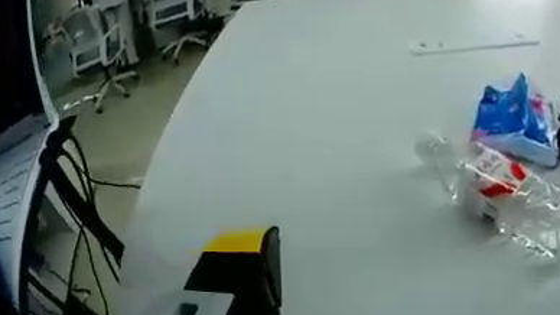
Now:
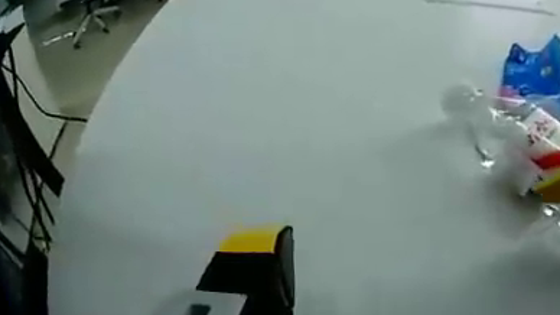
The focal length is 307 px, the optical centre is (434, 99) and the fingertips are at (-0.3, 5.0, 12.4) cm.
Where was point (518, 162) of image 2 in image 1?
[471, 194]
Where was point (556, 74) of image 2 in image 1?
[520, 110]
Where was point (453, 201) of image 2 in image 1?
[427, 228]
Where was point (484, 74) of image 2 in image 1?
[463, 115]
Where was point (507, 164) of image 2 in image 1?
[464, 195]
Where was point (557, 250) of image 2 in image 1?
[517, 262]
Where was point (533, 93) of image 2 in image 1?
[500, 131]
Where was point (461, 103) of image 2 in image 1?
[429, 151]
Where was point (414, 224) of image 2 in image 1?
[397, 247]
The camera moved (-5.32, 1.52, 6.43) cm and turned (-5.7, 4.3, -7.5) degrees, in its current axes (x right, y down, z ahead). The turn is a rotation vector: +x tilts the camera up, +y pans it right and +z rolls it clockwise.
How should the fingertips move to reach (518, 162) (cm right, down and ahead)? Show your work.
In image 1: (471, 194)
Lens distortion: small
Without the rotation = (471, 194) rotated by (5.7, -4.3, 7.5) degrees = (437, 164)
Shift in x = 437 - 518 = -81 px
Pixels from centre = 437 - 434 = 3 px
Depth = (focal length * move right - pixels from centre * move ahead) / shift = (307 * (-5.32) - 3 * 6.43) / (-81) = (-1633.24 - 19.29) / (-81) = -1652.53 / (-81) = 20.4 cm
Right of the camera: about 5.8 cm
Down from the camera: about 4.3 cm
Offset = (right, down, depth) - fingertips = (5.8, 4.3, 20.4) - (-0.3, 5.0, 12.4) = (6.1, -0.7, 8.0) cm
Between the fingers? no
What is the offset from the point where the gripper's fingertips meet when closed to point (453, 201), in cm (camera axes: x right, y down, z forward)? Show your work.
In image 1: (427, 228)
Lens distortion: small
Without the rotation = (427, 228) rotated by (5.7, -4.3, 7.5) degrees = (390, 191)
Shift in x = 390 - 453 = -63 px
Pixels from centre = 390 - 434 = -44 px
Depth = (focal length * move right - pixels from centre * move ahead) / shift = (307 * (-5.32) - (-44) * 6.43) / (-63) = (-1633.24 - (-282.92)) / (-63) = -1350.32 / (-63) = 21.4 cm
Right of the camera: about 1.4 cm
Down from the camera: about 7.4 cm
Offset = (right, down, depth) - fingertips = (1.4, 7.4, 21.4) - (-0.3, 5.0, 12.4) = (1.7, 2.4, 9.0) cm
Between the fingers? no
